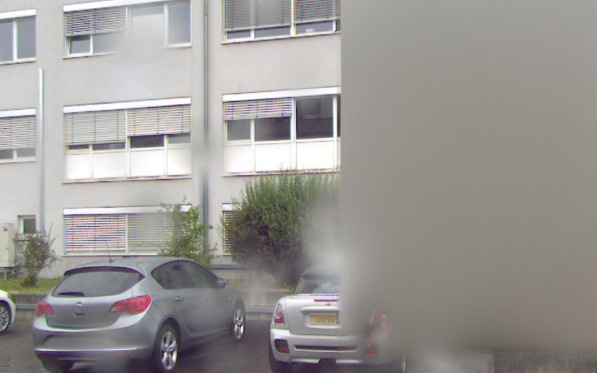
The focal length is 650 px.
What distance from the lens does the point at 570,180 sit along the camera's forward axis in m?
17.0

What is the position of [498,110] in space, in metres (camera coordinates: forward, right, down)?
(17.52, 5.22, -1.87)

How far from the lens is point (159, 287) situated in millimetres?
8176

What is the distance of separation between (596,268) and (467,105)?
17.1 ft

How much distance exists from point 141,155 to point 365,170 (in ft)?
22.4

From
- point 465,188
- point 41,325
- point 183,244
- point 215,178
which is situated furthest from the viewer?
point 215,178

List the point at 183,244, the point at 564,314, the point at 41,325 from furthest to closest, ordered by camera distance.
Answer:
the point at 183,244
the point at 564,314
the point at 41,325

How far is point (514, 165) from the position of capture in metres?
17.3

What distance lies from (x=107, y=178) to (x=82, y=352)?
42.0ft

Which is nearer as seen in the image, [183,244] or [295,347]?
[295,347]

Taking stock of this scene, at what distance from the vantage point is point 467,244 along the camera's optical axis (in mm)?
17415

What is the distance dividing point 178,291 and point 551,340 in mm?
4711

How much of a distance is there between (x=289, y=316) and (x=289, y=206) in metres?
5.70

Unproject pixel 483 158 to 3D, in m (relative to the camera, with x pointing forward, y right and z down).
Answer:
(17.50, 4.86, -0.69)

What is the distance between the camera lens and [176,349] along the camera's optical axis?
975cm

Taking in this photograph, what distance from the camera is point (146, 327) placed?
792 centimetres

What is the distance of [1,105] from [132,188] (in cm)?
530

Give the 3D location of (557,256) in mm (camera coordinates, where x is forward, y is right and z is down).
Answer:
(16919, 6640, 1737)

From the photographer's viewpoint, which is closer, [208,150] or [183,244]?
[183,244]

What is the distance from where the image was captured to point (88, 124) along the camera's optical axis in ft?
65.9

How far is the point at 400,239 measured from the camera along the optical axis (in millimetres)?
17784

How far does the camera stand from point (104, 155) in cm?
2004
